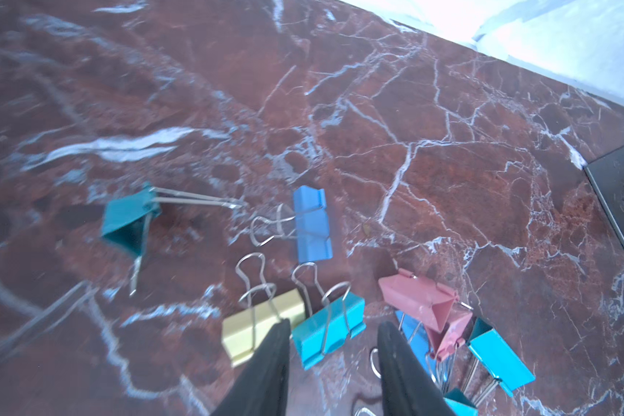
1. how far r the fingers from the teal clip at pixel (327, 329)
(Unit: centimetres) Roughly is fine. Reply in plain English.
The teal clip at pixel (327, 329) sits 7 cm from the gripper's fingertips.
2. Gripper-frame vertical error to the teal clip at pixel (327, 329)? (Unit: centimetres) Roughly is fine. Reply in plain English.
The up/down offset of the teal clip at pixel (327, 329) from the tool axis, in the gripper's own frame, is 5 cm down.
